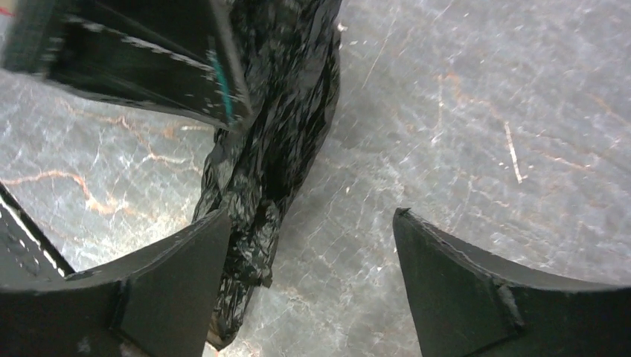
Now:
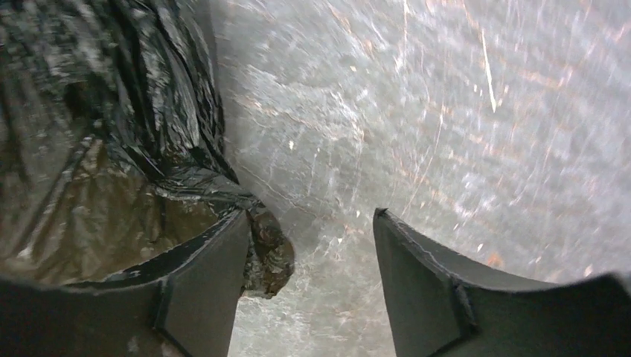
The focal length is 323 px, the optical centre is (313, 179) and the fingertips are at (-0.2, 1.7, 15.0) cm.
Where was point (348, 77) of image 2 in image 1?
[394, 147]
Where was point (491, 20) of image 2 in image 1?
[513, 115]
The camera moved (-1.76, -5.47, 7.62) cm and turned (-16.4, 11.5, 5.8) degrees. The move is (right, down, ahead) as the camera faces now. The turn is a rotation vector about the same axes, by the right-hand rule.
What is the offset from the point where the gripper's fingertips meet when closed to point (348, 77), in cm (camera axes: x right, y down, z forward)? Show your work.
Same point in image 1: (394, 147)
Lens distortion: small
With the camera's turn undone = (394, 147) rotated by (16.4, -11.5, -5.8) degrees = (322, 45)
Shift in y = 45 - 77 = -32 px
Pixels from centre = 45 - 179 = -134 px
Depth = (focal length * move down - pixels from centre * move ahead) / shift = (323 * (-5.47) - (-134) * 7.62) / (-32) = (-1766.81 - (-1021.08)) / (-32) = -745.73 / (-32) = 23.3 cm
Right of the camera = (x - centre x) * depth / focal length = (348 - 313) * 23.3 / 323 = 2.5 cm
Down from the camera = (y - centre y) * depth / focal length = (77 - 179) * 23.3 / 323 = -7.4 cm
Offset = (right, down, depth) - fingertips = (2.5, -7.4, 23.3) - (-0.2, 1.7, 15.0) = (2.7, -9.1, 8.3) cm
Between the fingers? no
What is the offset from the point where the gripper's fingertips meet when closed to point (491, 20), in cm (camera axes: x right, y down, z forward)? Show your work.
Same point in image 1: (513, 115)
Lens distortion: small
With the camera's turn undone = (513, 115) rotated by (16.4, -11.5, -5.8) degrees = (436, 4)
Shift in x = 436 - 491 = -55 px
Pixels from centre = 436 - 313 = 123 px
Depth = (focal length * move right - pixels from centre * move ahead) / shift = (323 * (-1.76) - 123 * 7.62) / (-55) = (-568.48 - 937.26) / (-55) = -1505.74 / (-55) = 27.4 cm
Right of the camera: about 15.3 cm
Down from the camera: about -13.6 cm
Offset = (right, down, depth) - fingertips = (15.3, -13.6, 27.4) - (-0.2, 1.7, 15.0) = (15.5, -15.3, 12.4) cm
Between the fingers? no
